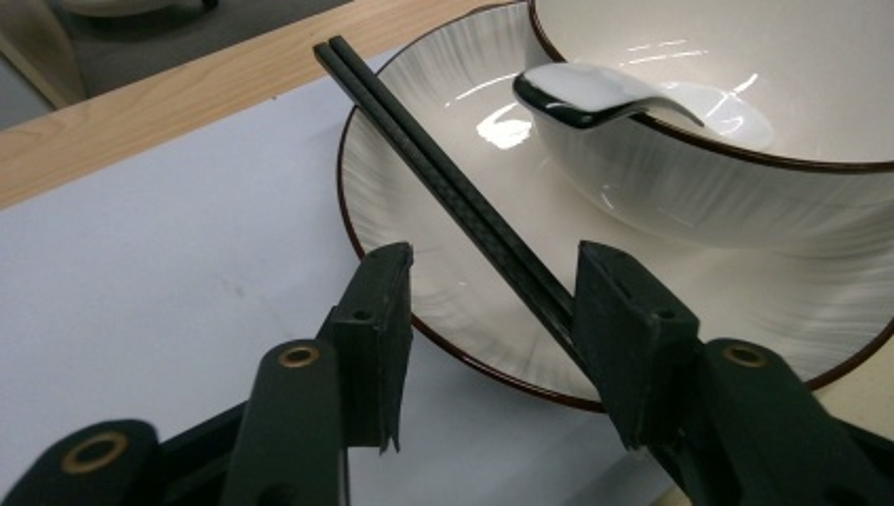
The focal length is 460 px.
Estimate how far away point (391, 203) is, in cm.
16.2
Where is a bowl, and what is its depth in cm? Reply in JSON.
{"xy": [783, 57], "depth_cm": 15.1}
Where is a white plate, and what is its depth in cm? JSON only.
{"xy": [802, 300], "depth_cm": 13.3}
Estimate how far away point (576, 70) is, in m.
0.082
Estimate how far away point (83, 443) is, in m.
0.056
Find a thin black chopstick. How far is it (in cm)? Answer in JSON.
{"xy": [545, 296], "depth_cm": 10.4}
